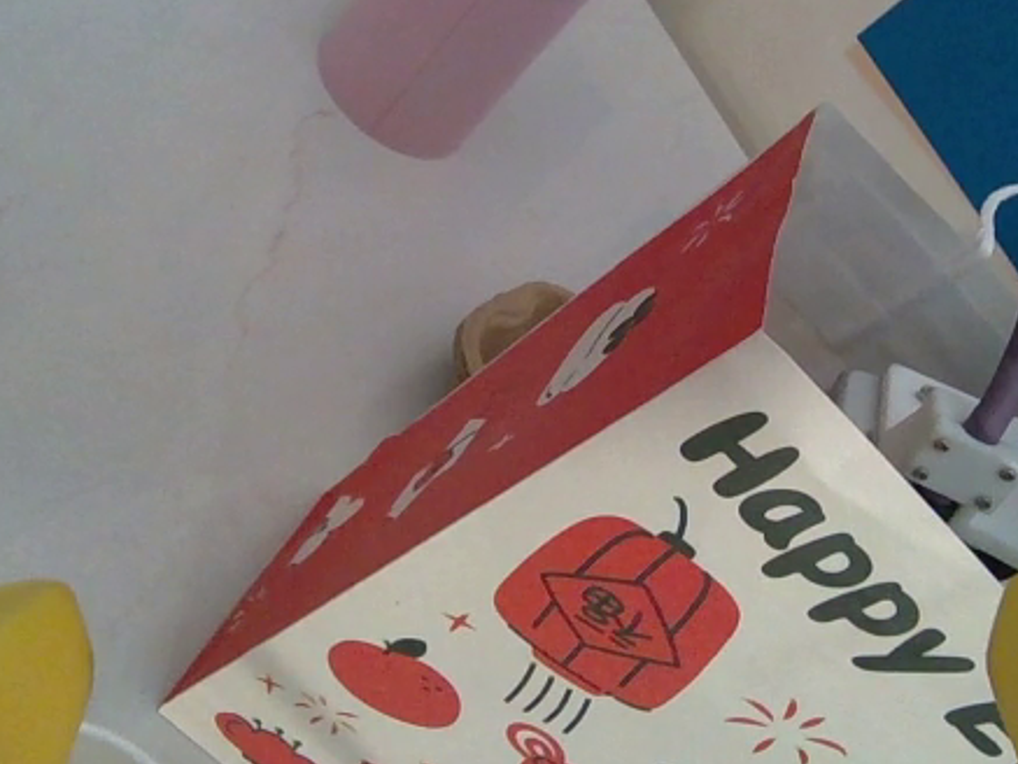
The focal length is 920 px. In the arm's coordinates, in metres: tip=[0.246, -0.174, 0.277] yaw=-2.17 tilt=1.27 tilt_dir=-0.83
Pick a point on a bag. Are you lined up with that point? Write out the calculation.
Bag: at (709, 611)
Going straight down, the gripper lands: below the picture
Error right in the picture ≈ 0.083 m
Error up in the picture ≈ 0.040 m
Picture right, in the arm's axes = (cos(yaw), sin(yaw)) = (cos(-2.17), sin(-2.17)) = (-0.564, -0.826)
Picture up, in the arm's axes = (-sin(yaw), cos(yaw)) = (0.826, -0.564)
Move = error right × picture right + error up × picture up = 0.083 × (-0.564, -0.826) + 0.040 × (0.826, -0.564) = (-0.014, -0.091) m
Target = tip + move = (0.246, -0.174) + (-0.014, -0.091) = (0.232, -0.265) m
Length of the move = √((-0.014)² + (-0.091)²) = 0.092 m
Lined up (within 0.02 m)? 0.092 ≥ 0.02, so no
